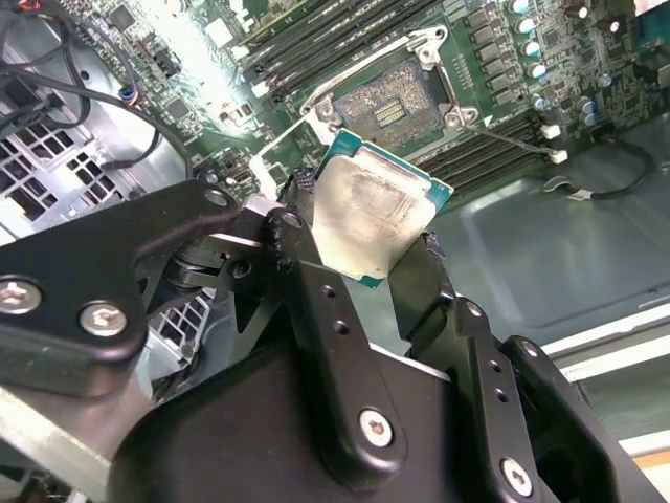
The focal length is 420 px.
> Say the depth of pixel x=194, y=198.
99 millimeters.
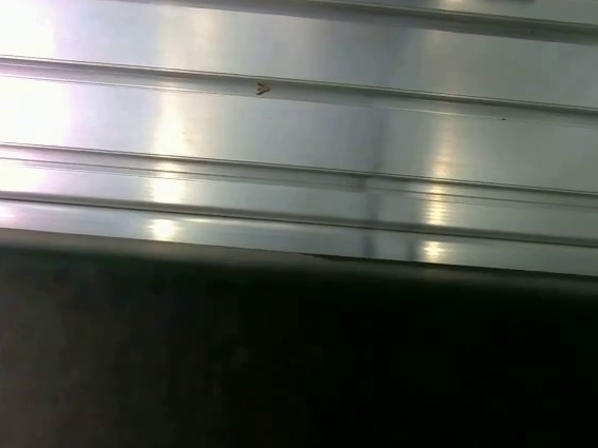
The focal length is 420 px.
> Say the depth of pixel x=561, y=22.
203 millimeters.
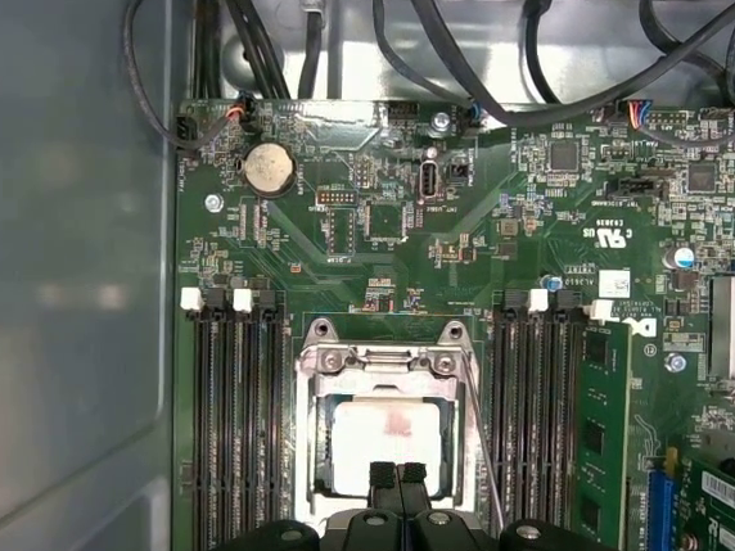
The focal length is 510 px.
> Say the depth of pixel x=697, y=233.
211 millimeters.
